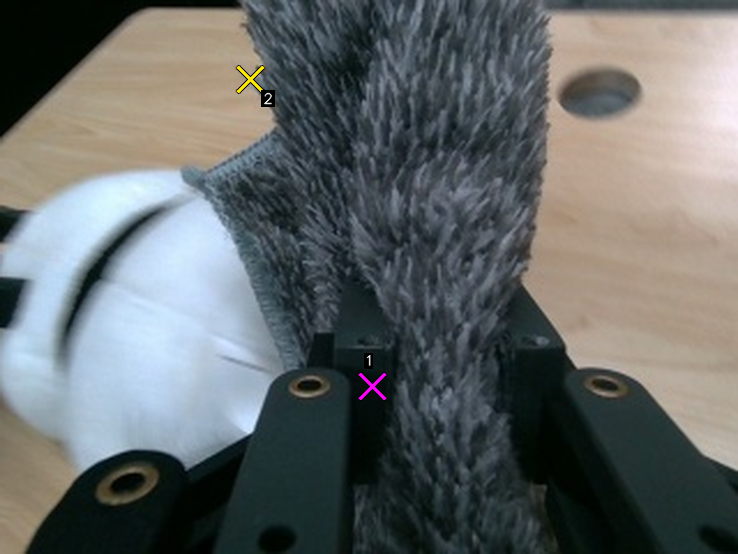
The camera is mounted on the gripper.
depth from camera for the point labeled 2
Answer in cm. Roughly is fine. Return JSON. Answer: {"answer_cm": 45}
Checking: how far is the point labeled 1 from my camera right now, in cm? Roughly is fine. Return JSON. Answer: {"answer_cm": 8}
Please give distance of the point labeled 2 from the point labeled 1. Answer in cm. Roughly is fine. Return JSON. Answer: {"answer_cm": 43}
